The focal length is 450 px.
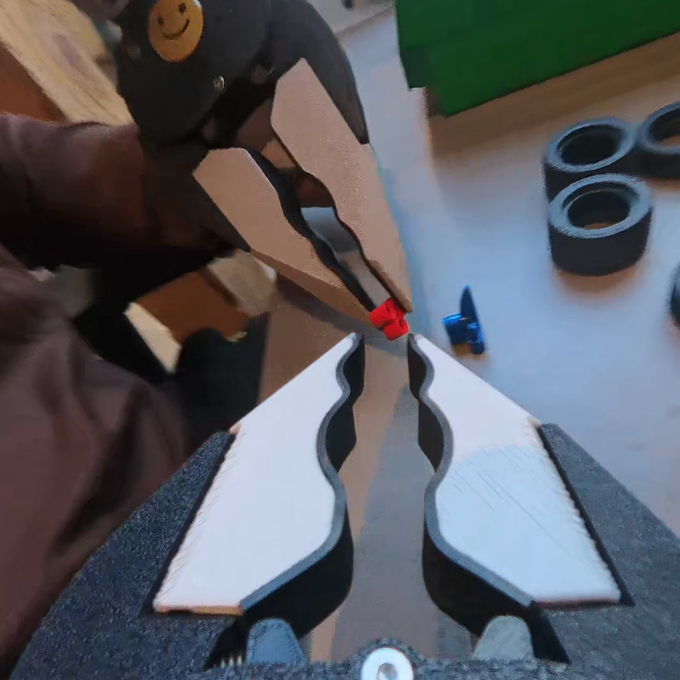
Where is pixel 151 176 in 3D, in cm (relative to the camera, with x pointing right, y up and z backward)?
(-12.6, 10.8, -34.2)

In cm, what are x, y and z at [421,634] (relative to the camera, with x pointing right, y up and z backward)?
(2.8, -10.2, -14.3)

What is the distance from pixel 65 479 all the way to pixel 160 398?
0.10 m

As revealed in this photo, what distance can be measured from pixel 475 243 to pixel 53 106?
2.223 feet

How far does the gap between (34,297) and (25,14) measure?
0.59 metres

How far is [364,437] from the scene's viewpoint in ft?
0.66

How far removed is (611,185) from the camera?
0.653 ft

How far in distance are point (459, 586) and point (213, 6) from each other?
0.22 metres

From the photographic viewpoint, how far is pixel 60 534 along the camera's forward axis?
0.23 metres

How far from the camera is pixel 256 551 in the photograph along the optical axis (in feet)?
0.23

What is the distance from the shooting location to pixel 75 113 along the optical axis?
0.71 metres

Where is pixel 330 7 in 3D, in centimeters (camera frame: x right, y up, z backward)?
(-0.5, 38.0, -57.5)

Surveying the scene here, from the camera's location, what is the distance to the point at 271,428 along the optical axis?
0.315ft

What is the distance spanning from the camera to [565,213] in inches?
7.96

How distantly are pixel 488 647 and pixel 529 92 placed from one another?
344mm

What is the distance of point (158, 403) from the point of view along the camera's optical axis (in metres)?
0.33

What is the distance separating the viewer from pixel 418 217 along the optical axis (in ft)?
0.92
